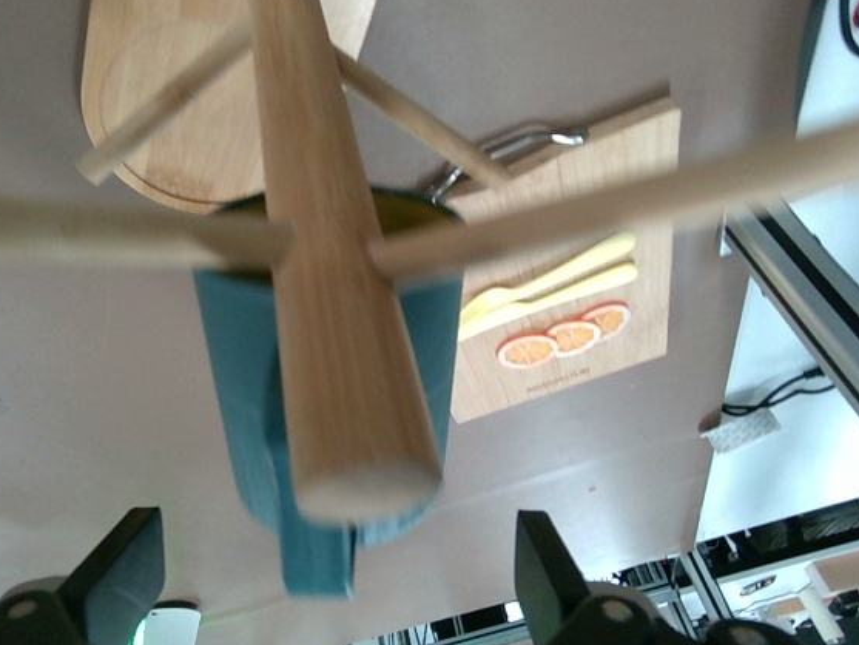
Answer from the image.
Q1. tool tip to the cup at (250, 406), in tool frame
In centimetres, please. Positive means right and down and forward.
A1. (-2.1, -4.1, -1.1)

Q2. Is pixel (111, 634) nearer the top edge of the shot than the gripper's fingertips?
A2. no

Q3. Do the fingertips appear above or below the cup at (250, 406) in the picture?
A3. below

